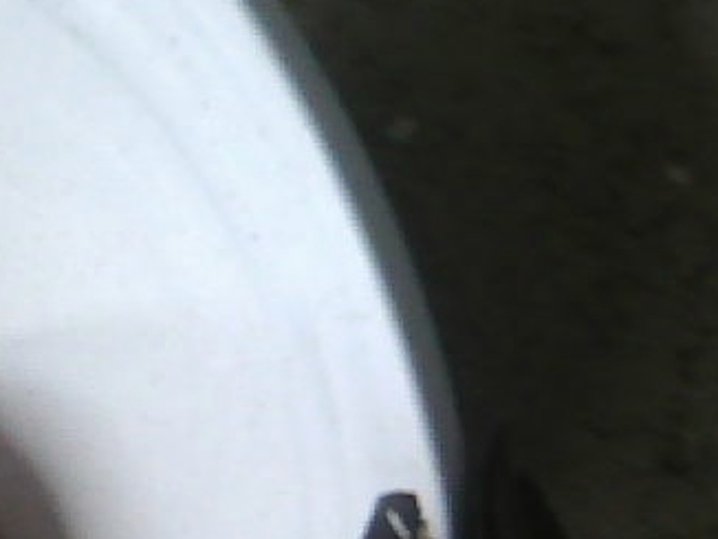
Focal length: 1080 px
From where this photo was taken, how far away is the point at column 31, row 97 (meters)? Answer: 0.152 m
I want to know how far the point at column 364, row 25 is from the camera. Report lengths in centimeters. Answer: 20.0 cm
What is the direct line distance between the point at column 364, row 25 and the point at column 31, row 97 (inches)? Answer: 2.7 in
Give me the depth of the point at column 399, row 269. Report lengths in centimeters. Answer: 9.9 cm
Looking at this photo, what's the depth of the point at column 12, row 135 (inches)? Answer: 6.1 in
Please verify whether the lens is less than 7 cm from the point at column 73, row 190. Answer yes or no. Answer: no
